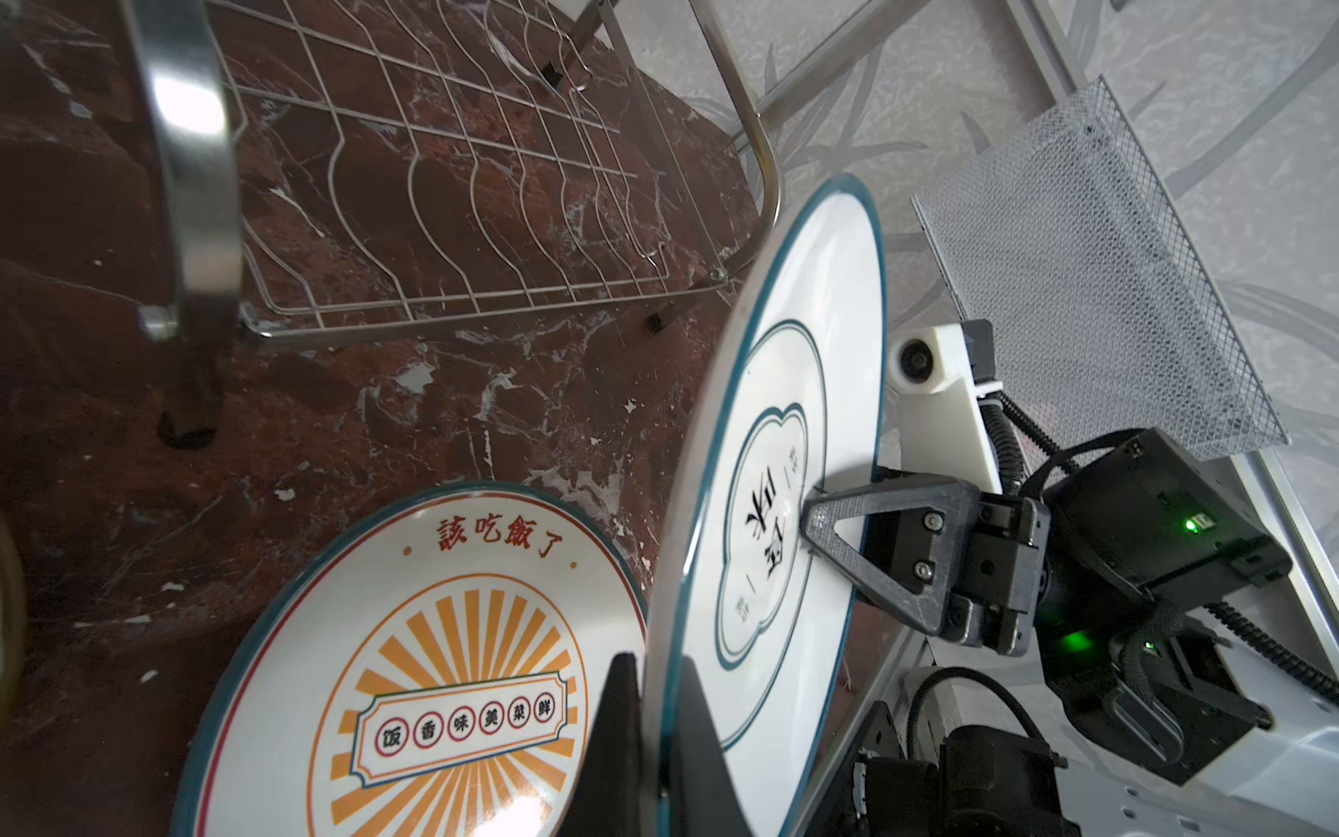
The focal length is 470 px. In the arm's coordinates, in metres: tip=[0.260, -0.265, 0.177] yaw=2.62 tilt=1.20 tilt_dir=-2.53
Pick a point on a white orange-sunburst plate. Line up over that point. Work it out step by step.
White orange-sunburst plate: at (406, 695)
Where the gripper would land: (365, 706)
Error right in the image ≈ 0.015 m
Error up in the image ≈ 0.004 m
Image right, in the arm's axes = (cos(yaw), sin(yaw)) = (cos(2.62), sin(2.62)) = (-0.867, 0.498)
Image up, in the arm's axes = (-sin(yaw), cos(yaw)) = (-0.498, -0.867)
Move = error right × image right + error up × image up = 0.015 × (-0.867, 0.498) + 0.004 × (-0.498, -0.867) = (-0.015, 0.004) m
New position = tip + move = (0.260, -0.265) + (-0.015, 0.004) = (0.245, -0.261) m
Distance to move = √((-0.015)² + 0.004²) = 0.016 m
Lined up to begin with (within 0.02 m)? 0.016 < 0.02, so yes
